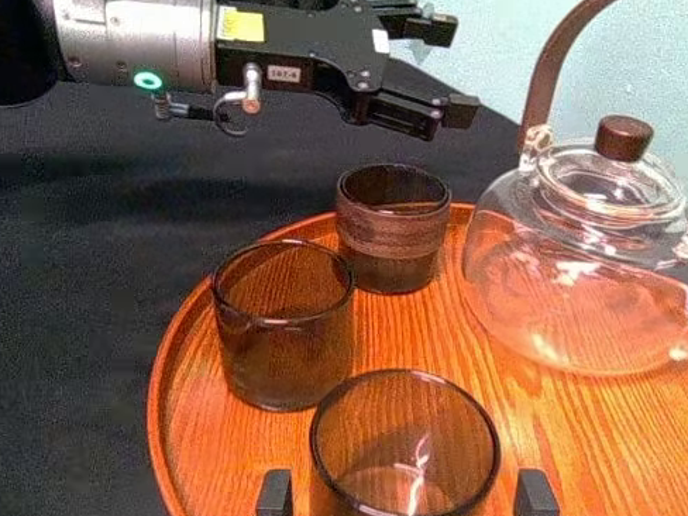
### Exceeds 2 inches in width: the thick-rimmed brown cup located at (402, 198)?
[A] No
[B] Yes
[B] Yes

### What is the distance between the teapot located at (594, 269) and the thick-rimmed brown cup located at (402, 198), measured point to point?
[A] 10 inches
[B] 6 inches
[B] 6 inches

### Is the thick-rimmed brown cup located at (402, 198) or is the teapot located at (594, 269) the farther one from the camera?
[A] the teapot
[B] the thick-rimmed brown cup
[B] the thick-rimmed brown cup

